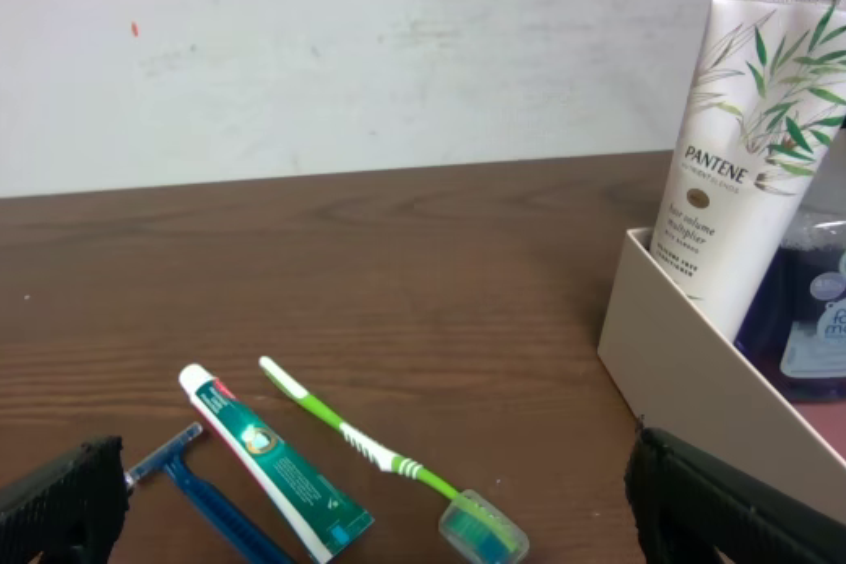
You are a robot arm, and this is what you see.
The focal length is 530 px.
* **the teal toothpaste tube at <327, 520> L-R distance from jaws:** Left by 0.7 inches.
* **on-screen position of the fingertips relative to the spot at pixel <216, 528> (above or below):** Above.
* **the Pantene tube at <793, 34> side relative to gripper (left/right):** Right.
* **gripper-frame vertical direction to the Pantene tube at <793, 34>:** Up.
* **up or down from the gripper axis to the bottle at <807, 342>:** Down.
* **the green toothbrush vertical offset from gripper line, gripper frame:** Down by 5.4 inches.
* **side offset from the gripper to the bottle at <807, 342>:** Right by 9.4 inches.
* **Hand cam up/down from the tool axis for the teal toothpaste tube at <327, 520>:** Down.
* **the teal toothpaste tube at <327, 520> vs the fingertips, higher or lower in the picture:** Lower.
